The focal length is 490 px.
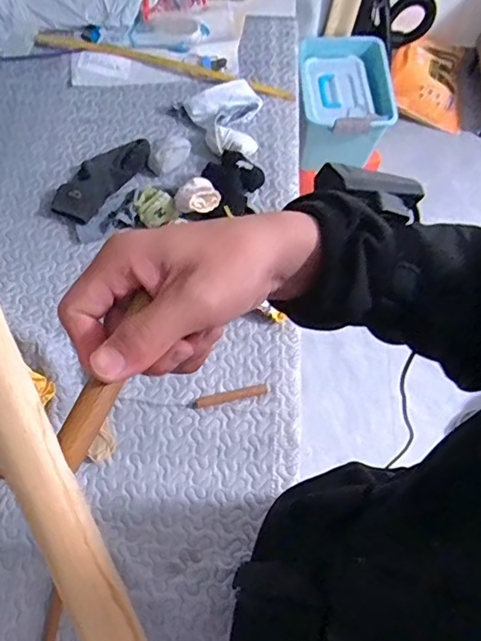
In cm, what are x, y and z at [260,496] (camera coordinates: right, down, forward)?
(3.0, 27.4, 73.3)

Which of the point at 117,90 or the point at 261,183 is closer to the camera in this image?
the point at 261,183

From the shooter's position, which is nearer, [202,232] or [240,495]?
[202,232]

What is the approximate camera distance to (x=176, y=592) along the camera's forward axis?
651 mm

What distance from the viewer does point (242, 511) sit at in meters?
0.720

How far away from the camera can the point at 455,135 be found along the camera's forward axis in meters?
1.949

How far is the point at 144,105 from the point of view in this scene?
1.096m

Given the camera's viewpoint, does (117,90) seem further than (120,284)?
Yes

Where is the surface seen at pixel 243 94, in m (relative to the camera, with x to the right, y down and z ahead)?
(-0.002, -0.438, 1.071)

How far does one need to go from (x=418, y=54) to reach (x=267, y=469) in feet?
5.674

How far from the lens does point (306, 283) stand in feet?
1.022

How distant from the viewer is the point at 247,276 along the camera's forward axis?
0.266 metres

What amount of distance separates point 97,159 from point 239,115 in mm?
302

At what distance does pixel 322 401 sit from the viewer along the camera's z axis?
147.5cm

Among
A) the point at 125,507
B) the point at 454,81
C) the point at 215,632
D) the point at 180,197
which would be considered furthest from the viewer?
the point at 454,81

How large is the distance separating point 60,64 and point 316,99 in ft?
2.015

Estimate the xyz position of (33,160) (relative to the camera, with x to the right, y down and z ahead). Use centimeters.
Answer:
(-41.4, -31.0, 100.1)

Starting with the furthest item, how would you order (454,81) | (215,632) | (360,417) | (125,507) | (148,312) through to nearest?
(454,81) → (360,417) → (125,507) → (215,632) → (148,312)

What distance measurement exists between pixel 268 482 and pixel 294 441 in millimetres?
81

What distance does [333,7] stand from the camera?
134.8 centimetres

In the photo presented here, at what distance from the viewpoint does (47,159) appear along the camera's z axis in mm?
999

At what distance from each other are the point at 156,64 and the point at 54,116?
0.243 meters

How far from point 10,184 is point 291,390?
667 mm
